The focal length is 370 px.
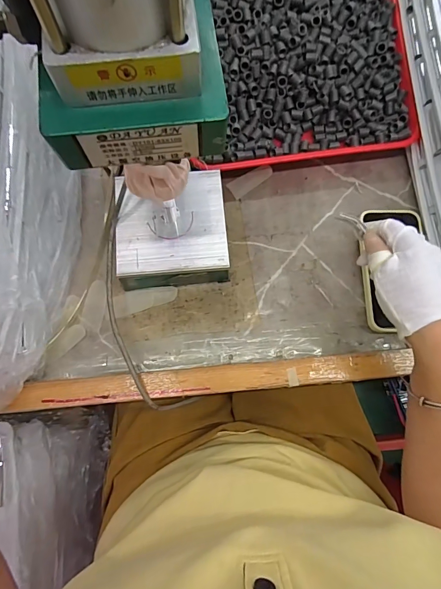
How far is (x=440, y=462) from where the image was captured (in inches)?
12.27

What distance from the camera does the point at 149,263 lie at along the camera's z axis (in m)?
0.392

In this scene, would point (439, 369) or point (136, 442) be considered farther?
point (136, 442)

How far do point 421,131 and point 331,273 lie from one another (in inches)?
8.00

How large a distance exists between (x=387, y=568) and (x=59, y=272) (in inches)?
15.52

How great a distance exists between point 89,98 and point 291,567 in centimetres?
29.0

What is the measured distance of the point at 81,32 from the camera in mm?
164

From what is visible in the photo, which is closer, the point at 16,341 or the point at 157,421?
the point at 16,341

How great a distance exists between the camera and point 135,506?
37.7 centimetres

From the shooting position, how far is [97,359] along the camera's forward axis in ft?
1.350

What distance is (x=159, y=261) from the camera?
39.2 cm

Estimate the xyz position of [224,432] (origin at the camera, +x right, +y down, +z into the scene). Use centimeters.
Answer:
(0.5, 17.1, 45.6)

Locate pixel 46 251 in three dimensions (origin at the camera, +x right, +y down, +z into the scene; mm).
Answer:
(-192, -48, 406)

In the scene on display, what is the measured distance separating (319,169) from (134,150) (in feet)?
1.099

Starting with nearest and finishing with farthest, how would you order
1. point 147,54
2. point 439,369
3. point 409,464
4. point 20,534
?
point 147,54
point 439,369
point 409,464
point 20,534

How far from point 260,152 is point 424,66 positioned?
221 mm

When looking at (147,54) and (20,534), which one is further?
(20,534)

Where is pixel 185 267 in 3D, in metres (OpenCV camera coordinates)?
(-0.038, -0.029, 0.392)

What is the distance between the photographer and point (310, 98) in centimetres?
46.5

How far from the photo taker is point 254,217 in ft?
1.520

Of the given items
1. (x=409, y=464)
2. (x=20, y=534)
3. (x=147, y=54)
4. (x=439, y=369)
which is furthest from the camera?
(x=20, y=534)

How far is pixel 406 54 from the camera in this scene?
0.464 meters

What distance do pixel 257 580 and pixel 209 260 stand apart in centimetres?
27.4
